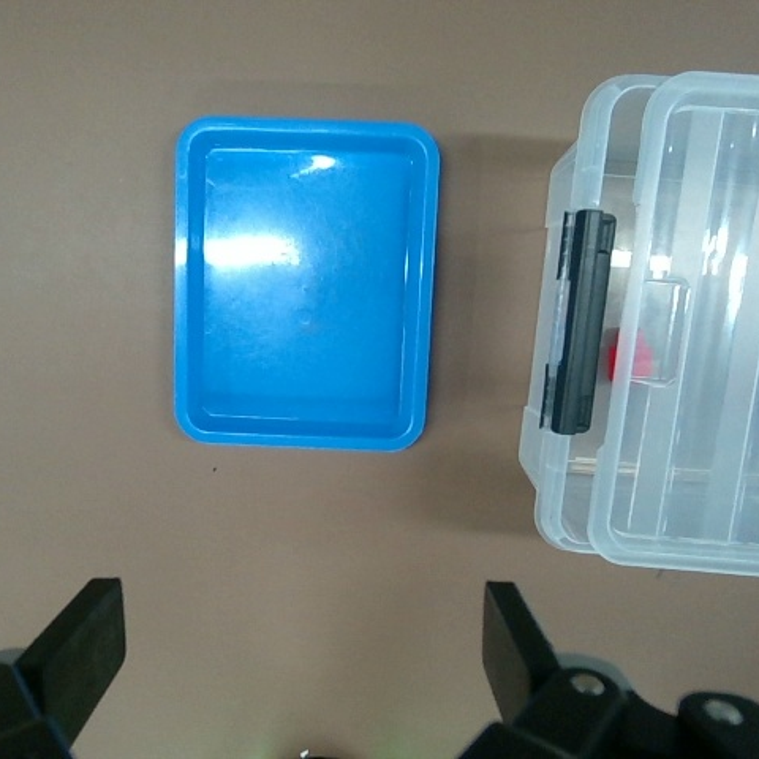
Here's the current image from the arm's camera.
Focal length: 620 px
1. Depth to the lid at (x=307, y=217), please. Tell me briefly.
Approximately 64.2 centimeters.
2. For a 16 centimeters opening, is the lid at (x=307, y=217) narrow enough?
No
